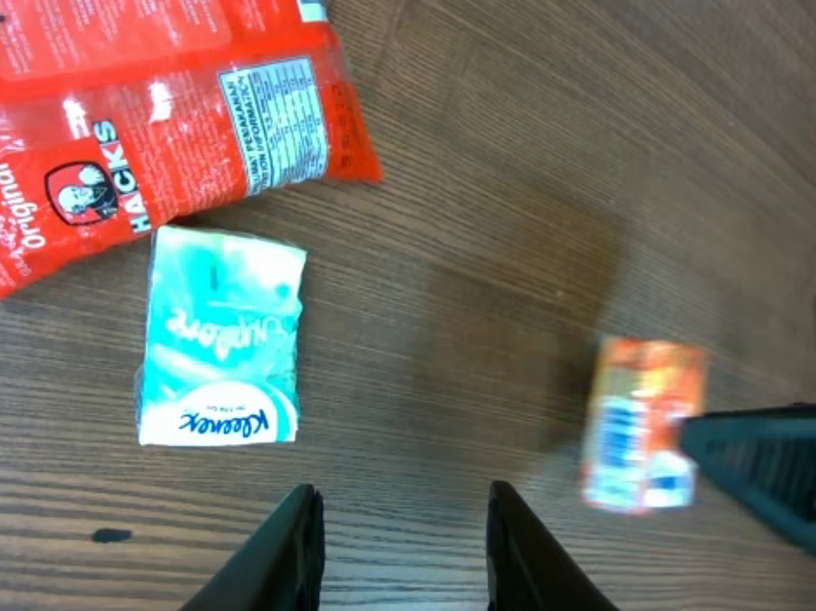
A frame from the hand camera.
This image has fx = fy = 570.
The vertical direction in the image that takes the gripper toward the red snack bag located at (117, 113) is up.
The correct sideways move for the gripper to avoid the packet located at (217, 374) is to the right.
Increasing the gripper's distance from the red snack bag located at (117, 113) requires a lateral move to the right.
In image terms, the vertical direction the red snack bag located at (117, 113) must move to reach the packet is down.
